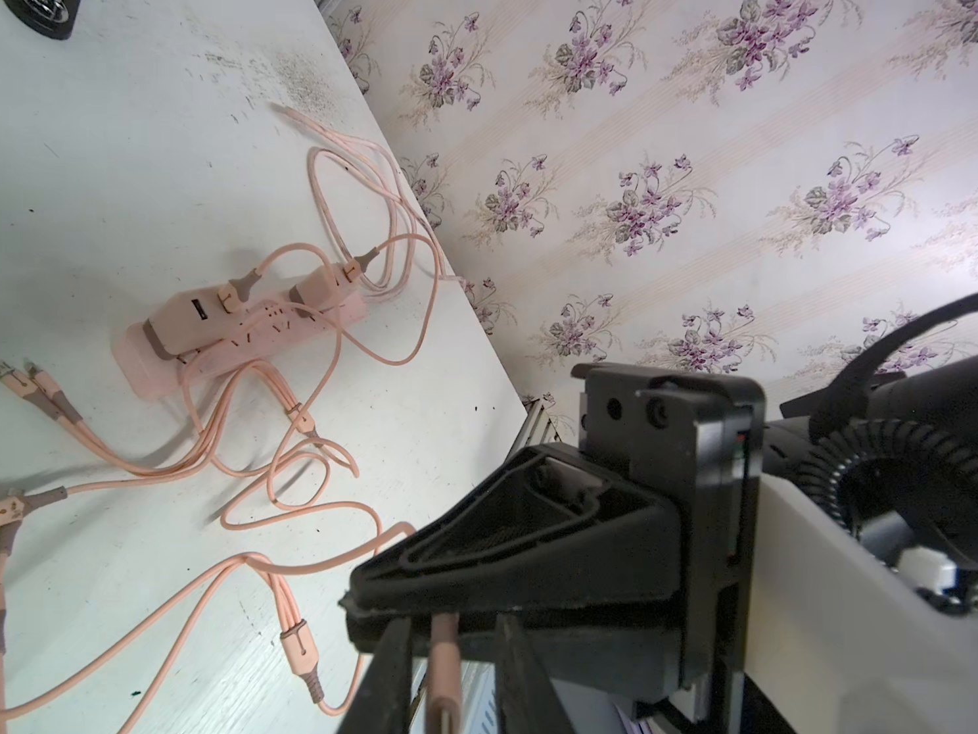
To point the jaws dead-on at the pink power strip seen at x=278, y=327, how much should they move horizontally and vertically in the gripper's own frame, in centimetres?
left by 14.8 / down by 3.5
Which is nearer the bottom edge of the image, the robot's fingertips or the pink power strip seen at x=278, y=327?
the robot's fingertips
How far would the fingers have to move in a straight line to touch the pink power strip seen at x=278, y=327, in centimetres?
32.5
